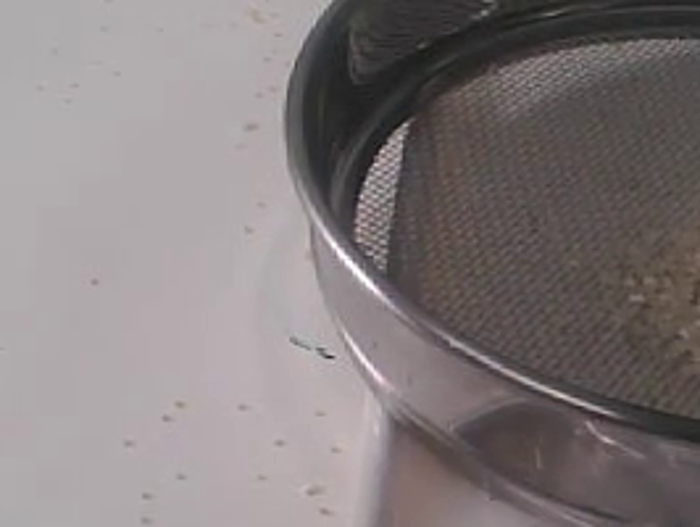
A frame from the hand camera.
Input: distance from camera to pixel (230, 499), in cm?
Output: It's 29.6 centimeters away.
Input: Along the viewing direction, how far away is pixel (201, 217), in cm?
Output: It's 37.4 centimeters away.
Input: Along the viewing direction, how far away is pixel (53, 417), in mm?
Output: Estimated at 320 millimeters.
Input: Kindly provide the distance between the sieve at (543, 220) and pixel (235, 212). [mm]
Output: 89 millimeters or so.
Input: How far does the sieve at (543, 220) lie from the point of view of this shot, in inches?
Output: 13.8 inches or so.
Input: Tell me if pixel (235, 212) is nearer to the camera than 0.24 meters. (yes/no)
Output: No
